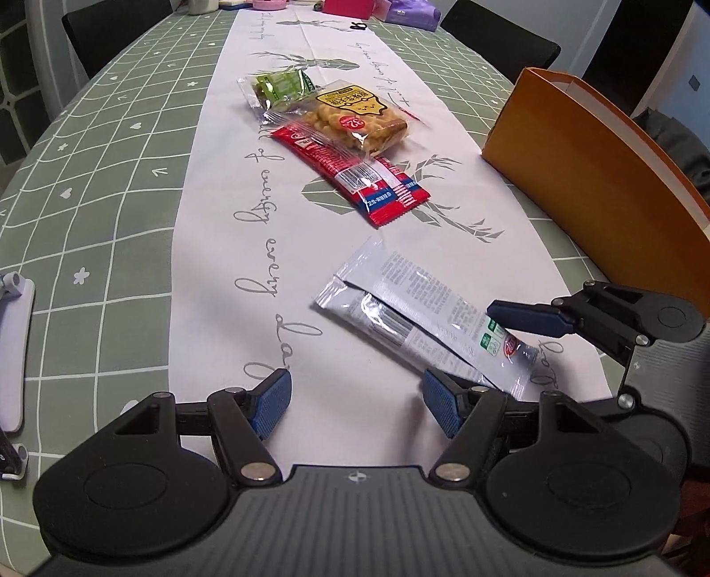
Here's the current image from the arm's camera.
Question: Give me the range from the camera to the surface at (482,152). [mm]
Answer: The depth is 312 mm.

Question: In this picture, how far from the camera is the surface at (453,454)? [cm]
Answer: It's 6.6 cm away.

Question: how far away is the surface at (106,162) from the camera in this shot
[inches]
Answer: It's about 8.7 in away.

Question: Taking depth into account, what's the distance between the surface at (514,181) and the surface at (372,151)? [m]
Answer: Approximately 0.160 m.

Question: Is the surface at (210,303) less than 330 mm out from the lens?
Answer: Yes.

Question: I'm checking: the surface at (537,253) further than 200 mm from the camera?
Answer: Yes.

